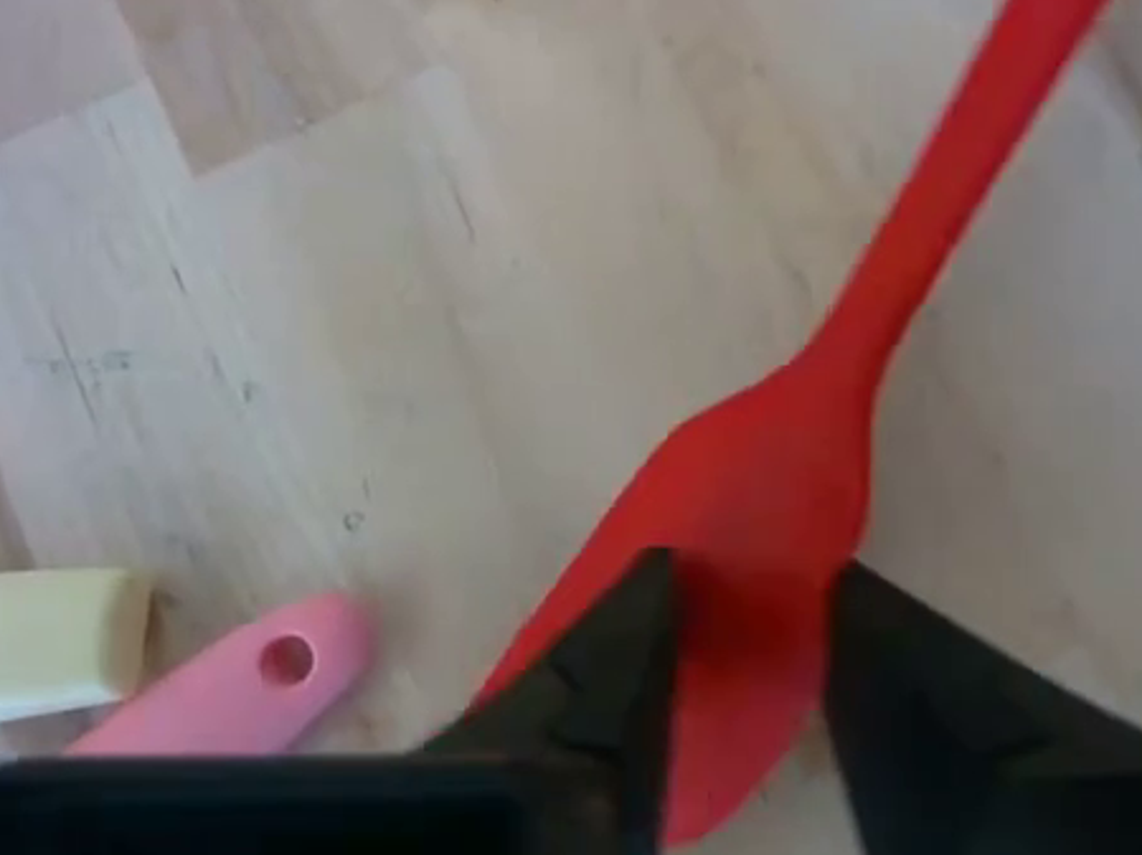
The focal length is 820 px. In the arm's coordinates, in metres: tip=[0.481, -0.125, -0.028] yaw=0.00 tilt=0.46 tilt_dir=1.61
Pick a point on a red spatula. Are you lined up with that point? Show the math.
Red spatula: at (782, 498)
Spot straight below the gripper: (749, 585)
Error right in the image ≈ 0.004 m
Error up in the image ≈ 0.012 m
Image right, in the arm's axes = (cos(yaw), sin(yaw)) = (cos(0.00), sin(0.00)) = (1.000, 0.000)
Image up, in the arm's axes = (-sin(yaw), cos(yaw)) = (0.000, 1.000)
Move = error right × image right + error up × image up = 0.004 × (1.000, 0.000) + 0.012 × (0.000, 1.000) = (0.004, 0.012) m
Target = tip + move = (0.481, -0.125) + (0.004, 0.012) = (0.485, -0.113) m
Distance to move = √(0.004² + 0.012²) = 0.013 m
Lined up (within 0.02 m)? 0.013 < 0.02, so yes
